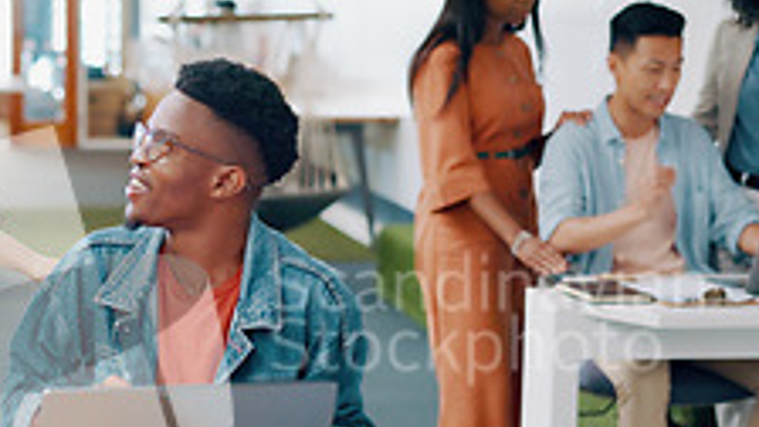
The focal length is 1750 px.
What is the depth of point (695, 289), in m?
3.77
